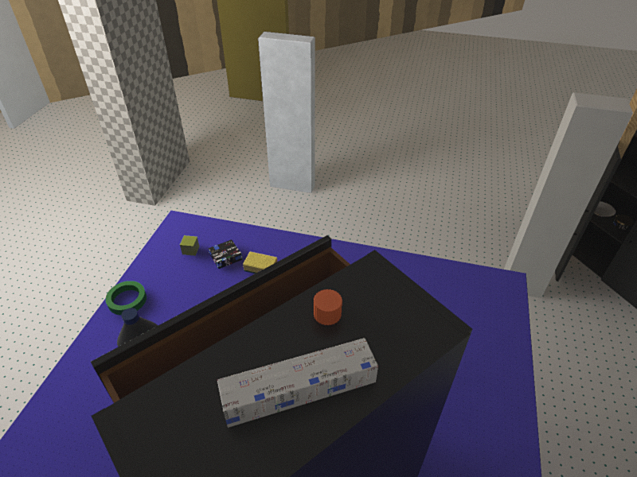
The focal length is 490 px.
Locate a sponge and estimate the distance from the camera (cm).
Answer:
[258,262], 144.5 cm

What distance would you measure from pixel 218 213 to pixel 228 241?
4.513 ft

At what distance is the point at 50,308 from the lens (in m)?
2.33

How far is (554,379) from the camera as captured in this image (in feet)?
6.78

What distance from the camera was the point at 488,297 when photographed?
1392 mm

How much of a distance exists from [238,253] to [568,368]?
1.56 metres

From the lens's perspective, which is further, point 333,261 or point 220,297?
point 333,261

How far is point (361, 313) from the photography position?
696mm

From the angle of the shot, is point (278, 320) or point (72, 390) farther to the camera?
point (72, 390)

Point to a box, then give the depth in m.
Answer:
(296, 381), 0.572 m

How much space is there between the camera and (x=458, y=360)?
0.71 meters

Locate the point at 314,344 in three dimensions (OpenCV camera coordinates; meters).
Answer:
(-0.006, 0.144, 0.657)

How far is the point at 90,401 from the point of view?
3.786ft

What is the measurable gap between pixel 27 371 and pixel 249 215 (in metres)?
1.33

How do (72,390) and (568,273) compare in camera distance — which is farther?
(568,273)

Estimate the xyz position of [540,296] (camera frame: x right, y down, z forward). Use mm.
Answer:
(1087, 283, 2381)

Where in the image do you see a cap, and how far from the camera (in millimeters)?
(327, 307), 665 millimeters

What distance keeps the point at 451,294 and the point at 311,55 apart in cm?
153.7

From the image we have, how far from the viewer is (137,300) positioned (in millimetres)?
1346

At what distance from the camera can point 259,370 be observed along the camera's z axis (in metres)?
0.58
